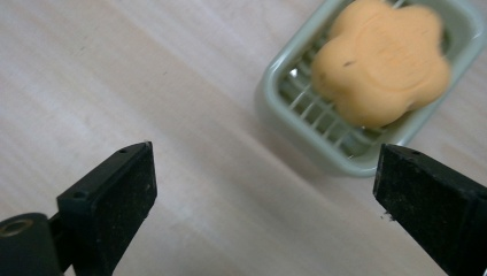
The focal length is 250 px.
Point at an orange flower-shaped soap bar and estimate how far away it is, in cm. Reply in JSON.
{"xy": [380, 66], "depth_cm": 11.7}
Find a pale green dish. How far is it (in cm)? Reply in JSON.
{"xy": [342, 146], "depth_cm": 14.9}
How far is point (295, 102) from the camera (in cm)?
14.8
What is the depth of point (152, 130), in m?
0.164
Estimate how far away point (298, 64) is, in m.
0.146
